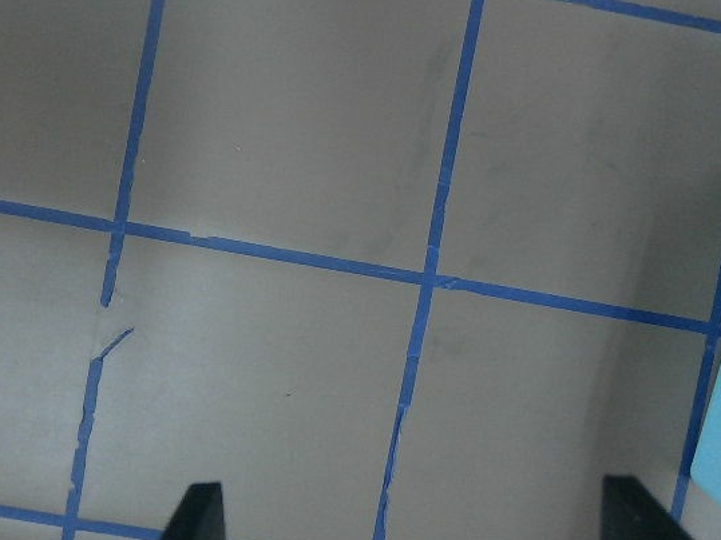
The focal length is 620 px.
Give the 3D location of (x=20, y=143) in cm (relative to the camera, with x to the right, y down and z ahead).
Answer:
(-26.3, -9.8, 48.2)

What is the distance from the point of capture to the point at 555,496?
1.663ft

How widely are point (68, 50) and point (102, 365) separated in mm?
247

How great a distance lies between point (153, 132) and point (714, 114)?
1.464 feet

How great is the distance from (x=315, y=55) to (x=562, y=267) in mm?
258

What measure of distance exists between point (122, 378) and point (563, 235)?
14.52 inches

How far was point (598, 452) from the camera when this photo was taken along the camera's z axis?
506 mm

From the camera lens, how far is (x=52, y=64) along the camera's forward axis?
0.480 m

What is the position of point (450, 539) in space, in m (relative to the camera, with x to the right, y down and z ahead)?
(0.073, 0.219, 0.506)

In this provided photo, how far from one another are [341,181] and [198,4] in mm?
175

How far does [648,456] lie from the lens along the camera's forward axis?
1.666ft

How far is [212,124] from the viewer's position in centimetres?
48.6

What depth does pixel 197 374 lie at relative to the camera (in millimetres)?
494

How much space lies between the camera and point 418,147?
0.491 metres

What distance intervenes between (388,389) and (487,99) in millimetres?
244

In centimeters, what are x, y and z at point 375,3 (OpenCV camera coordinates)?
(1.1, -20.8, 48.5)

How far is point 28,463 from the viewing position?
1.619 ft

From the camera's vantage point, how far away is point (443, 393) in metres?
0.500
